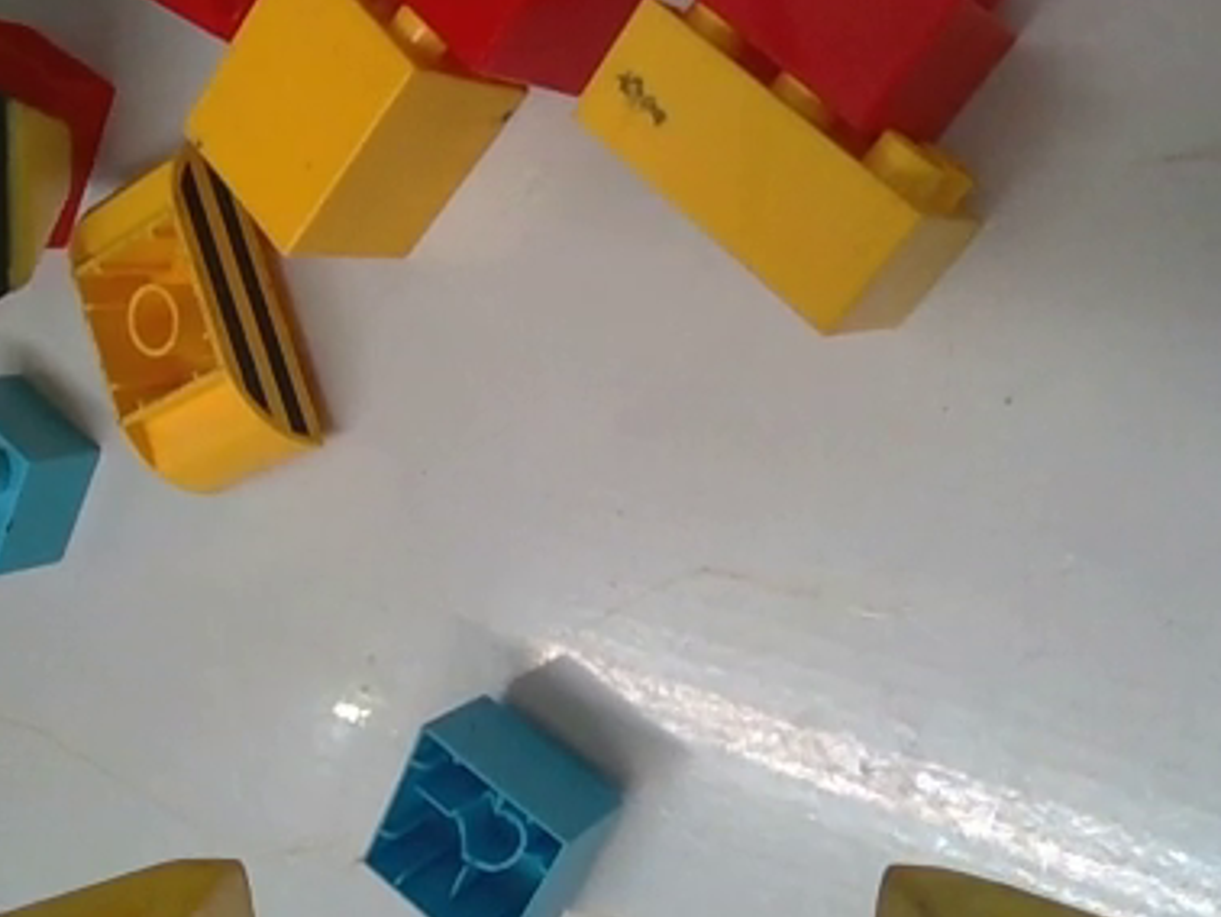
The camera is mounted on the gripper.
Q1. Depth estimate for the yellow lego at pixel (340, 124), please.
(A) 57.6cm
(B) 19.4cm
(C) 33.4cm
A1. B

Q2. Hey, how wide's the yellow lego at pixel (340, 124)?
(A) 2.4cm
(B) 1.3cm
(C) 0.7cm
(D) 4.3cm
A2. D

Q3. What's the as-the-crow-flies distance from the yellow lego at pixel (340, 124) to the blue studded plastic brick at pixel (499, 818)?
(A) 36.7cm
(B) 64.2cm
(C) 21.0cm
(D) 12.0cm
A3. D

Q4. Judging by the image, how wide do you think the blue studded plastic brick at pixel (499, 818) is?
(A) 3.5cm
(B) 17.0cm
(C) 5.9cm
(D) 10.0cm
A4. A

